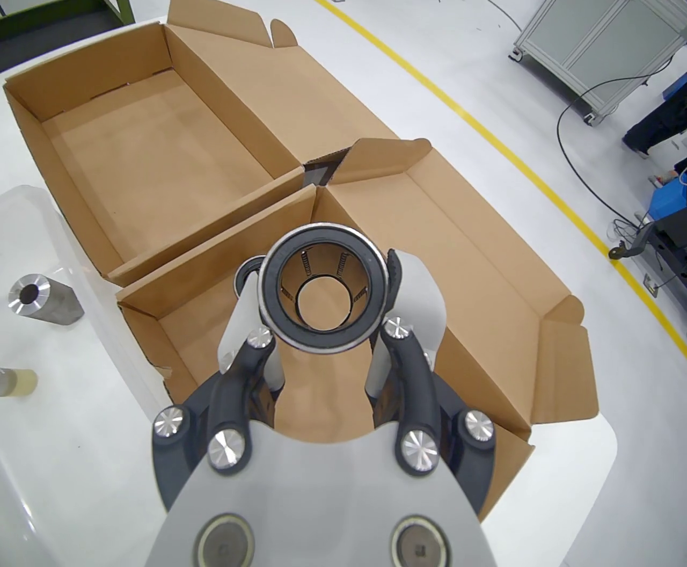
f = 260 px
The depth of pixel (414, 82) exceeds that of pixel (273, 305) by 1.49m.
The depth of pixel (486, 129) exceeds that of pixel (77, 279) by 1.41m.
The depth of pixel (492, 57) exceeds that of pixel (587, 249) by 0.64m.
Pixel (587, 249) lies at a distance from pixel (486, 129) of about 0.94m.
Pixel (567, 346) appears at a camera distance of 0.30m.
